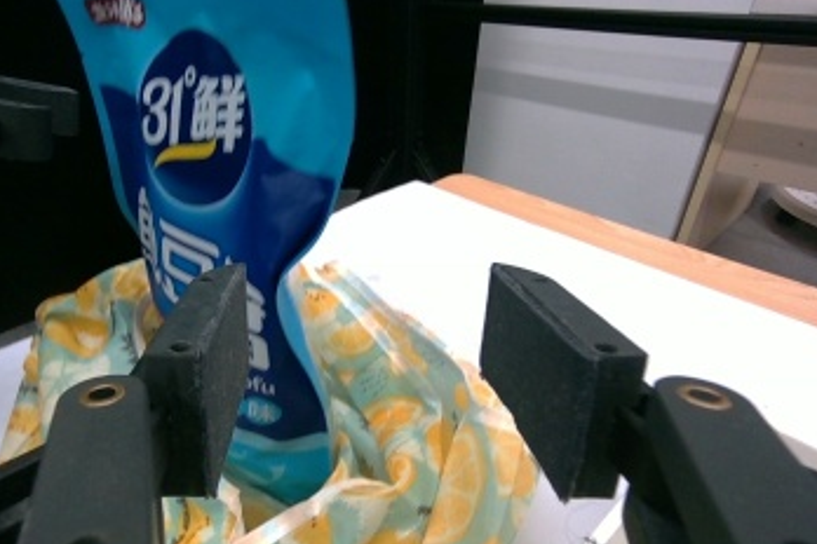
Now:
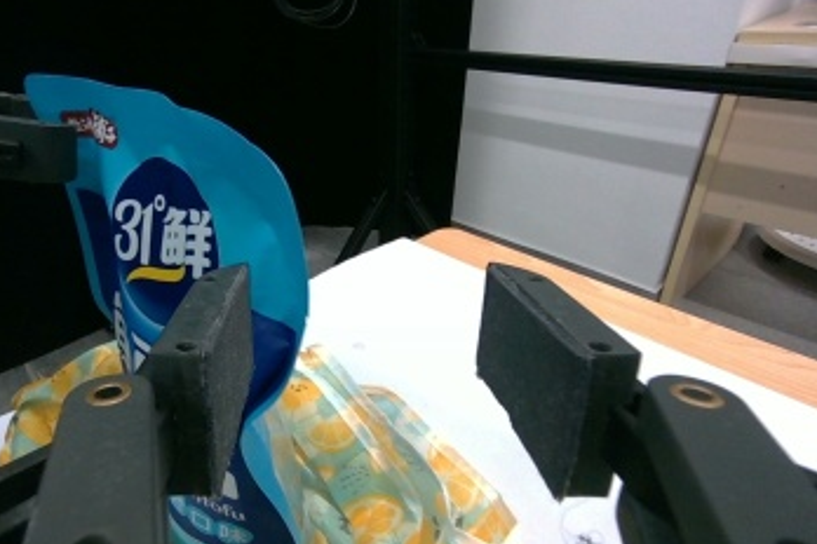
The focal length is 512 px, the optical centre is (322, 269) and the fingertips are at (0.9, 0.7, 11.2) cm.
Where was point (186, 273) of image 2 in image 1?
[217, 147]
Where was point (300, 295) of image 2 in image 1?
[340, 140]
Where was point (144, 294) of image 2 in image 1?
[173, 176]
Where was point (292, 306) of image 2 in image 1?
[330, 154]
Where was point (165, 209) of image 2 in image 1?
[196, 82]
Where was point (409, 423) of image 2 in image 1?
[427, 336]
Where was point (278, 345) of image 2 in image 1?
[311, 201]
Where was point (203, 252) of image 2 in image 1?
[235, 121]
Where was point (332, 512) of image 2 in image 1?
[353, 414]
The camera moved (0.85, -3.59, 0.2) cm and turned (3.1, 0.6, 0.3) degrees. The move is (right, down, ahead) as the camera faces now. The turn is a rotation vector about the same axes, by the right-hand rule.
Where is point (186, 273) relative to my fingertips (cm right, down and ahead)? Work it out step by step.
Same point in image 1: (217, 147)
Lens distortion: small
With the camera's turn undone = (217, 147) rotated by (-3.1, -0.6, -0.3) degrees = (212, 176)
Shift in y = 176 - 273 = -97 px
Pixels from centre = 176 - 269 = -93 px
Depth = (focal length * move down - pixels from centre * move ahead) / shift = (512 * (-3.59) - (-93) * 0.2) / (-97) = (-1838.08 - (-18.6)) / (-97) = -1819.48 / (-97) = 18.8 cm
Right of the camera = (x - centre x) * depth / focal length = (186 - 322) * 18.8 / 512 = -5.0 cm
Down from the camera = (y - centre y) * depth / focal length = (273 - 269) * 18.8 / 512 = 0.1 cm
From the fingertips = (right, down, depth) - fingertips = (-5.0, 0.1, 18.8) - (0.9, 0.7, 11.2) = (-5.9, -0.6, 7.6) cm
Between the fingers? no
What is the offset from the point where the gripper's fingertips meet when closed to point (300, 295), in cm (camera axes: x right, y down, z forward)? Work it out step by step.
Same point in image 1: (340, 140)
Lens distortion: small
With the camera's turn undone = (340, 140) rotated by (-3.1, -0.6, -0.3) degrees = (334, 169)
Shift in y = 169 - 295 = -126 px
Pixels from centre = 169 - 269 = -100 px
Depth = (focal length * move down - pixels from centre * move ahead) / shift = (512 * (-3.59) - (-100) * 0.2) / (-126) = (-1838.08 - (-20)) / (-126) = -1818.08 / (-126) = 14.4 cm
Right of the camera = (x - centre x) * depth / focal length = (300 - 322) * 14.4 / 512 = -0.6 cm
Down from the camera = (y - centre y) * depth / focal length = (295 - 269) * 14.4 / 512 = 0.7 cm
From the fingertips = (right, down, depth) - fingertips = (-0.6, 0.7, 14.4) - (0.9, 0.7, 11.2) = (-1.5, 0.0, 3.2) cm
Between the fingers? no
